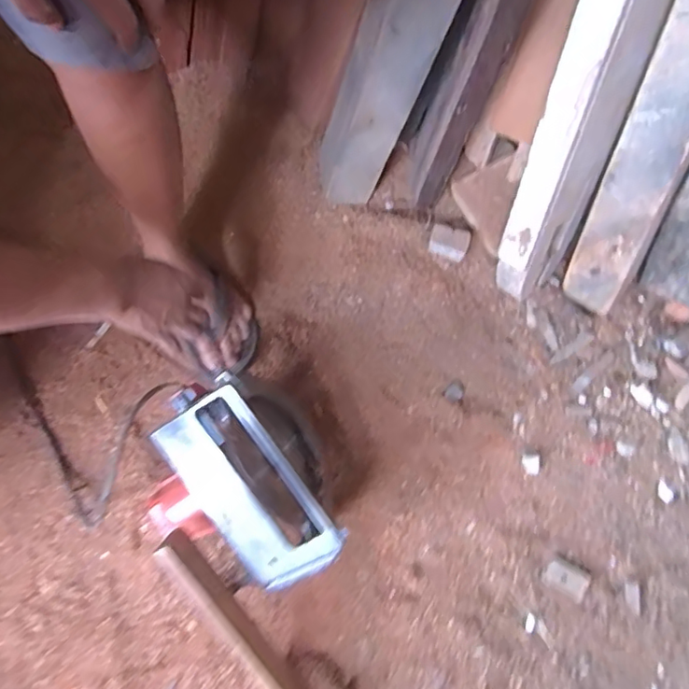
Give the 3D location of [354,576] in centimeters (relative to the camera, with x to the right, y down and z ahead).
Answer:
(1.3, 31.8, 76.2)

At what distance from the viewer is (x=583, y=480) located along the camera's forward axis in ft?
2.718

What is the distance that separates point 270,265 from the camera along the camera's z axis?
93.5cm

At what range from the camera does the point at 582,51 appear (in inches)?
25.09

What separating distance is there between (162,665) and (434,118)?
2.874 feet

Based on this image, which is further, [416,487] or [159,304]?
[416,487]

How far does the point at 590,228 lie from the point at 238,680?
77.7 cm

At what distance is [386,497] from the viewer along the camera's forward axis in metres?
0.800

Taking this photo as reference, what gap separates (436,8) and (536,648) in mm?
828

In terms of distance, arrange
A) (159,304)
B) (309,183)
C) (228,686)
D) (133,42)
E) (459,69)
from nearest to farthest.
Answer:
(133,42) < (159,304) < (228,686) < (459,69) < (309,183)

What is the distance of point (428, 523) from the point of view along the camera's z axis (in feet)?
2.601

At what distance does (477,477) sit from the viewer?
0.818m

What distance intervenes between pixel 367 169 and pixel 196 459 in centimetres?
52.0

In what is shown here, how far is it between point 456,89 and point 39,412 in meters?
0.759

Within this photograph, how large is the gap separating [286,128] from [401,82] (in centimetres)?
30.5

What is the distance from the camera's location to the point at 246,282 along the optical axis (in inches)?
36.44

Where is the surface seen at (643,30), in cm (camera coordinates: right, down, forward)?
(34.0, -35.7, 65.5)

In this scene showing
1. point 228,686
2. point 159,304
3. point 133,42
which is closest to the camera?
point 133,42

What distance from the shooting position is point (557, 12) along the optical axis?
0.649m

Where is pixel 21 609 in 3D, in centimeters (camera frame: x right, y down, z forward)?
(-42.7, 34.9, 72.4)

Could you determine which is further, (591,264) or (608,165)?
(591,264)

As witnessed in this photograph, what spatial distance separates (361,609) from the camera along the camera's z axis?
75.5cm

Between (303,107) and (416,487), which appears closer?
(416,487)
